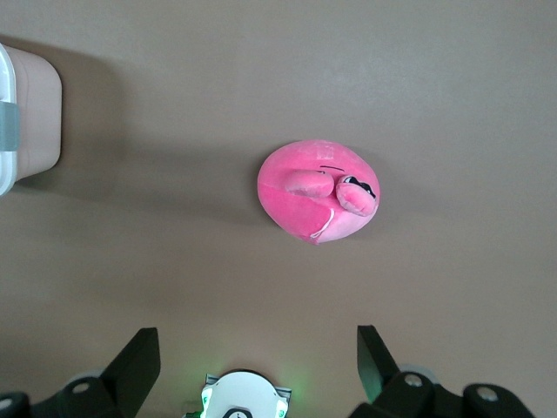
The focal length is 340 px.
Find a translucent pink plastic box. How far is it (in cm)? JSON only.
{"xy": [31, 123], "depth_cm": 49.2}
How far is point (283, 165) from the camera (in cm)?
48.3
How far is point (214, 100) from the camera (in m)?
0.559
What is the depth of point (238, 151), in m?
0.580
